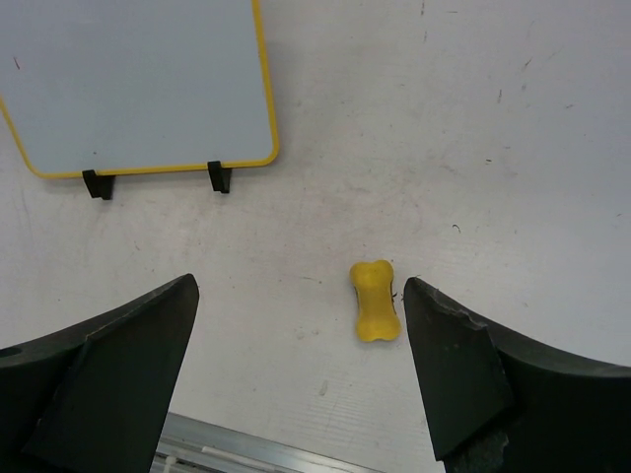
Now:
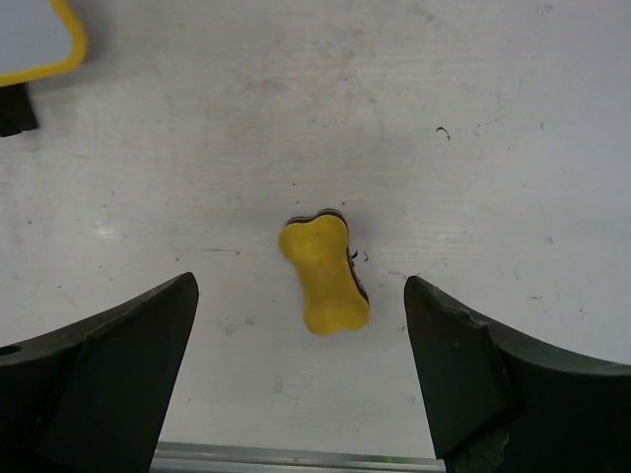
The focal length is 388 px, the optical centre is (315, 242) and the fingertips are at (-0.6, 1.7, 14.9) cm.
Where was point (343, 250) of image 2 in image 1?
[389, 283]
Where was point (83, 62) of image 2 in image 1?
[265, 166]
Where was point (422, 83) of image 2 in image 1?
[445, 200]
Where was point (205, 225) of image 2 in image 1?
[304, 261]
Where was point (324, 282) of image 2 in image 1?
[373, 302]
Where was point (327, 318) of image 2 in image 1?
[371, 328]
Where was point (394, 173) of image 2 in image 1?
[425, 247]
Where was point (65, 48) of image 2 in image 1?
[267, 152]
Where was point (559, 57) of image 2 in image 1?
[523, 197]
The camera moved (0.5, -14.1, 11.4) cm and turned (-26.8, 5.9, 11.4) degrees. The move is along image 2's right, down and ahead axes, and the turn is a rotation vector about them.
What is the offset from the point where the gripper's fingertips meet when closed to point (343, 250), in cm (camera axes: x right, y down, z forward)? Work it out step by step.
Match in image 1: (389, 283)
Lens distortion: small
With the camera's turn undone = (389, 283) rotated by (26.8, -5.9, -11.4) degrees = (339, 84)
Shift in y = 84 - 250 = -166 px
Pixels from centre = 84 - 242 = -158 px
Depth = (focal length · move down - pixels from centre · move ahead) / shift = (388 · (-14.1) - (-158) · 11.4) / (-166) = (-5470.8 - (-1801.2)) / (-166) = -3669.6 / (-166) = 22.1 cm
Right of the camera = (x - centre x) · depth / focal length = (343 - 315) · 22.1 / 388 = 1.6 cm
Down from the camera = (y - centre y) · depth / focal length = (250 - 242) · 22.1 / 388 = 0.5 cm
Offset = (right, down, depth) - fingertips = (1.6, 0.5, 22.1) - (-0.6, 1.7, 14.9) = (2.2, -1.2, 7.2) cm
Between the fingers? no
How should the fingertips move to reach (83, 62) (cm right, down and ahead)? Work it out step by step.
Match in image 1: (265, 166)
Lens distortion: small
With the camera's turn undone = (265, 166) rotated by (26.8, -5.9, -11.4) degrees = (167, -43)
Shift in y = -43 - 62 = -105 px
Pixels from centre = -43 - 242 = -285 px
Depth = (focal length · move down - pixels from centre · move ahead) / shift = (388 · (-14.1) - (-285) · 11.4) / (-105) = (-5470.8 - (-3249)) / (-105) = -2221.8 / (-105) = 21.2 cm
Right of the camera ≈ -13.0 cm
Down from the camera ≈ -10.0 cm
Offset = (right, down, depth) - fingertips = (-13.0, -10.0, 21.2) - (-0.6, 1.7, 14.9) = (-12.4, -11.7, 6.3) cm
Between the fingers? no
